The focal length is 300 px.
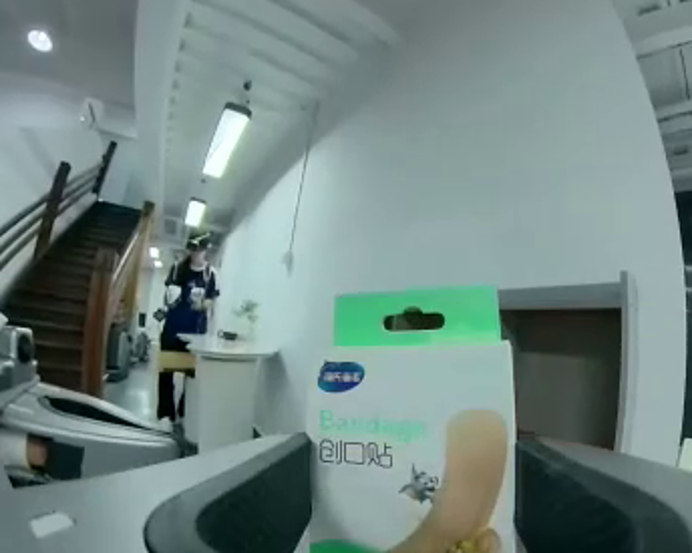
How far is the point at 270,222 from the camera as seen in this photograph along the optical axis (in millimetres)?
2522

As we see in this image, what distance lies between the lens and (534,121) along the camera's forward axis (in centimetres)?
65.5

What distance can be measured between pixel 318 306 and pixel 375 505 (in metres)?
1.445

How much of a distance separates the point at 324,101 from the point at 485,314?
2.445 m

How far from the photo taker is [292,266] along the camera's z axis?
1910mm

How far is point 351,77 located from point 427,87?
3.141ft

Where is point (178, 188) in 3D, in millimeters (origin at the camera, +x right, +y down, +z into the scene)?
(-2347, -1217, 4037)

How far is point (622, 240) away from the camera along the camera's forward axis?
44.1 cm

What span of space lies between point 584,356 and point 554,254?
0.235 meters

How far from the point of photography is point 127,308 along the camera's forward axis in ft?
11.860

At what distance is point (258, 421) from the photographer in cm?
202.2

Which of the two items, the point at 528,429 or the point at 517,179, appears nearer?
the point at 528,429

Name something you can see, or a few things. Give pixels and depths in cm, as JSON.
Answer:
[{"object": "bandage box", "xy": [411, 457], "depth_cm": 8.1}]

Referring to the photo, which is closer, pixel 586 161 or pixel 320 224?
pixel 586 161

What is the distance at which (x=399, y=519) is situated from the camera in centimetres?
7.9

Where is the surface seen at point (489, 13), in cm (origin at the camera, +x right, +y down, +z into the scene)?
(48.6, -101.0, 85.6)

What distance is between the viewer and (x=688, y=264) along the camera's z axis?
158.8 centimetres

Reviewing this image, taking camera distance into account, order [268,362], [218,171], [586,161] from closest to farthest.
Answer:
[586,161] < [268,362] < [218,171]
